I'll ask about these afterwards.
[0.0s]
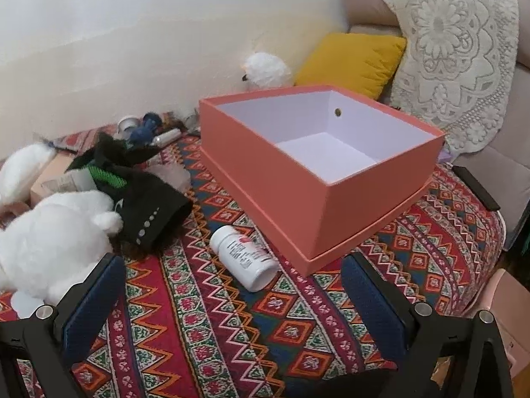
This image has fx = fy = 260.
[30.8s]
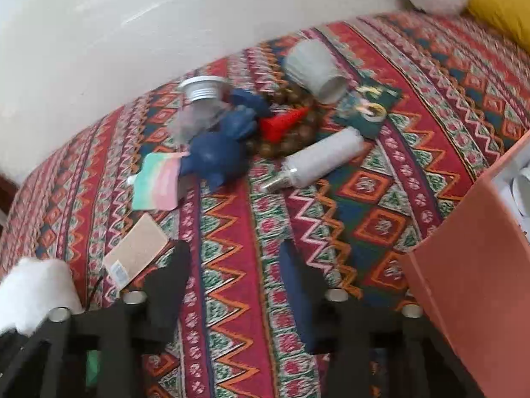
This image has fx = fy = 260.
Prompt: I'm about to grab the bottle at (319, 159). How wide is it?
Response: 3.0 cm.

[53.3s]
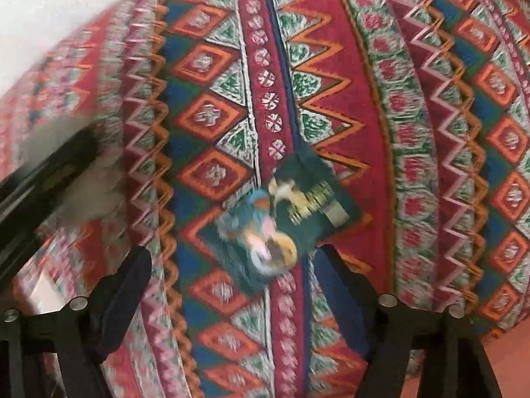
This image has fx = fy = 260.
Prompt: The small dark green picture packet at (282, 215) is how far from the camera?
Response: 16.2 cm.

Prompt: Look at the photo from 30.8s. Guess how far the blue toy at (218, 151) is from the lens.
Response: 24.3 cm.

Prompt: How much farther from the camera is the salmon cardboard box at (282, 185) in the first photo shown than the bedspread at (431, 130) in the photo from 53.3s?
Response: 15.5 cm.

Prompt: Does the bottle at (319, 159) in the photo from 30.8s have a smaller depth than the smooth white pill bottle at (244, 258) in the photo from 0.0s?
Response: Yes.

